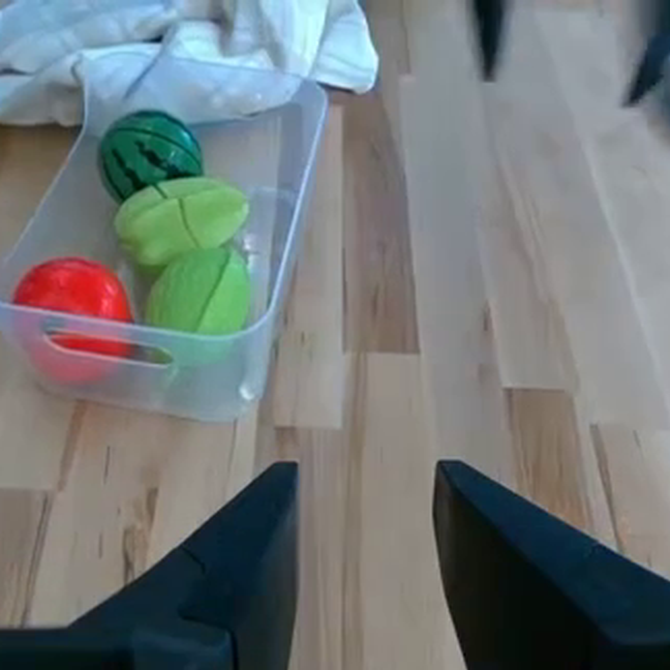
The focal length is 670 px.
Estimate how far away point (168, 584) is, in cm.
6.6
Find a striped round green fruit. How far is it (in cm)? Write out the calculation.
Pixel: (149, 154)
Edges: (100, 165), (192, 135)
Apparent span = √((192 − 100)² + (165 − 135)²) = 97 px
Real span ≈ 5.6 cm
Depth = focal length × real span / apparent span = 670 × 5.6 / 97 = 38.7 cm
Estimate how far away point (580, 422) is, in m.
0.35
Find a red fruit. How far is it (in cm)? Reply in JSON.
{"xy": [67, 286], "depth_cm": 30.7}
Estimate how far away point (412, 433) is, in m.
0.35
